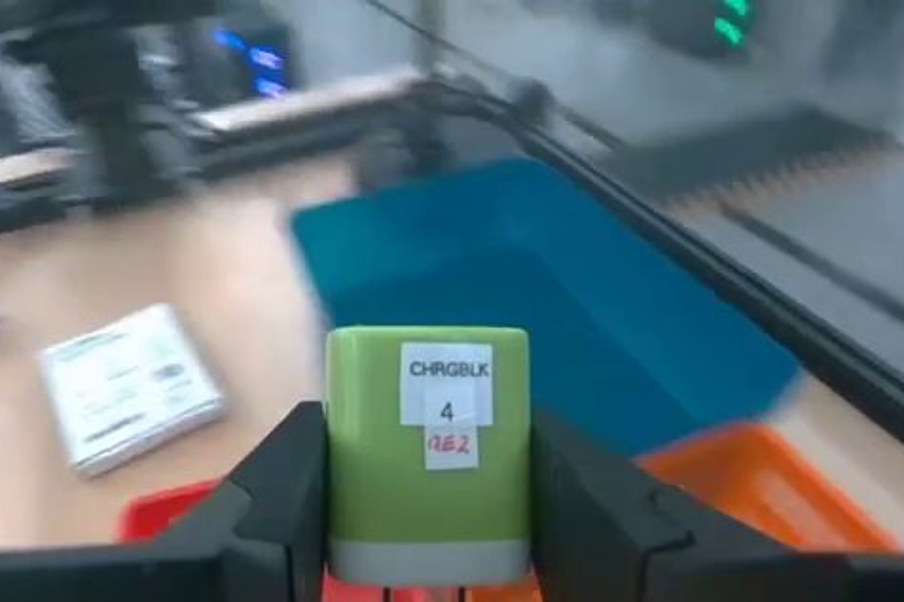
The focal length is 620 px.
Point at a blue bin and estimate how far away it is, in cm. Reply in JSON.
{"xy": [476, 247], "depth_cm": 47.0}
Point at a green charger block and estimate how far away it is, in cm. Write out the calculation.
Pixel: (425, 381)
Edge pixels: (427, 328), (427, 585)
Apparent size = 585 − 328 = 257 px
Actual size ≈ 3.7 cm
Distance from the camera = focal length × actual size ÷ apparent size = 620 × 3.7 ÷ 257 = 8.9 cm
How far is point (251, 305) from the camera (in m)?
0.449
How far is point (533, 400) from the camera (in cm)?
35.5
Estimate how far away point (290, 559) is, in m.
0.062
